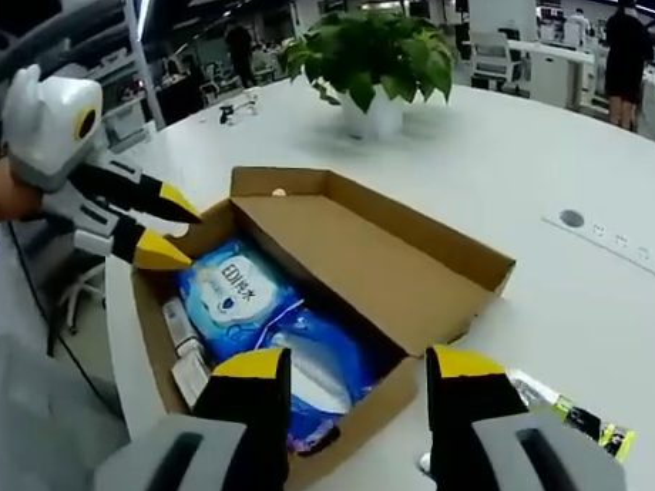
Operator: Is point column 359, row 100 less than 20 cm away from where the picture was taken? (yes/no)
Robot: no
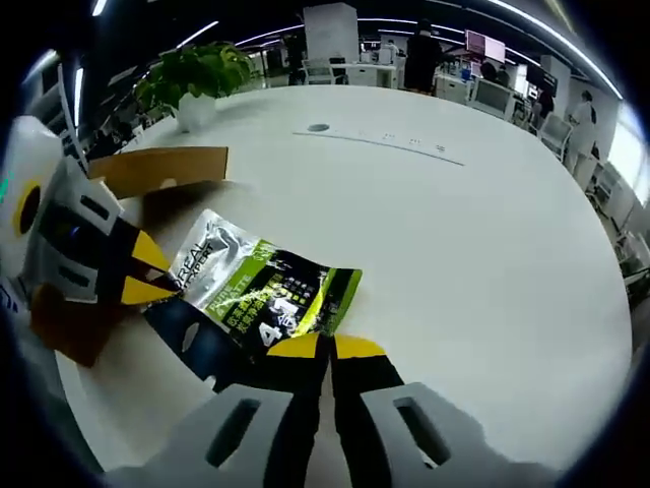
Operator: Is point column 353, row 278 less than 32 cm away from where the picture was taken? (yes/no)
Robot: yes
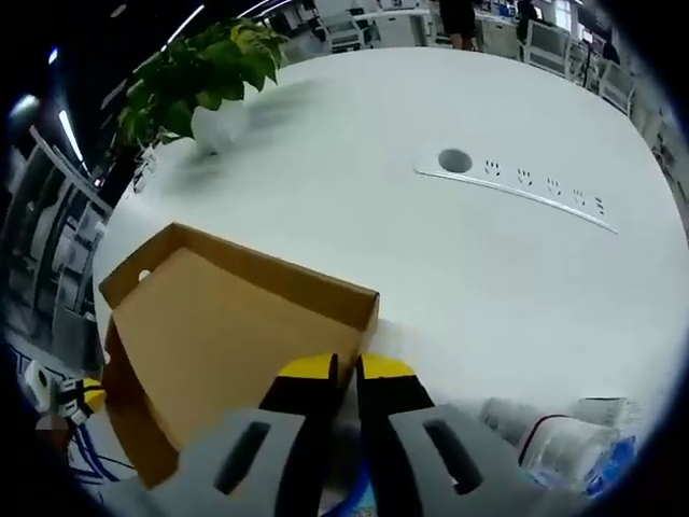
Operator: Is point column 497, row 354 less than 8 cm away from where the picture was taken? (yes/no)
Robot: no
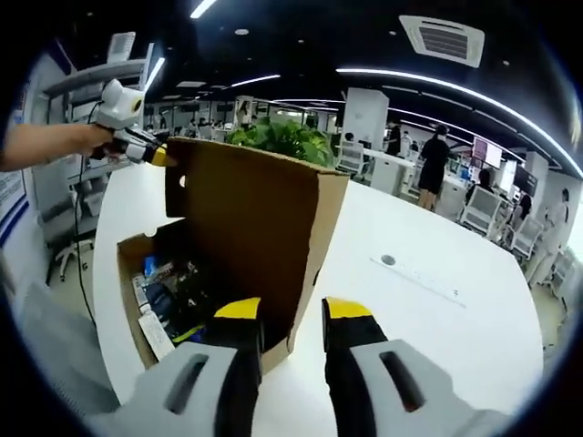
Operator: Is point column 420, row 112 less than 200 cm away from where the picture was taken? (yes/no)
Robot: no
